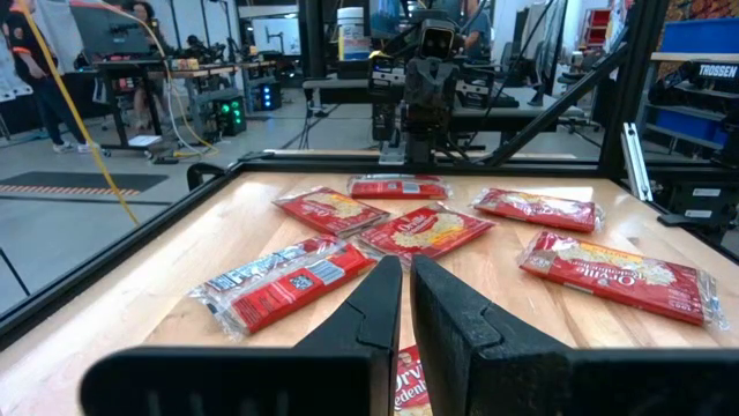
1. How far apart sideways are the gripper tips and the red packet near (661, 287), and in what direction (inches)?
10.9in right.
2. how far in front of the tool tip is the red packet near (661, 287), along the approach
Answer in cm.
22.5cm.
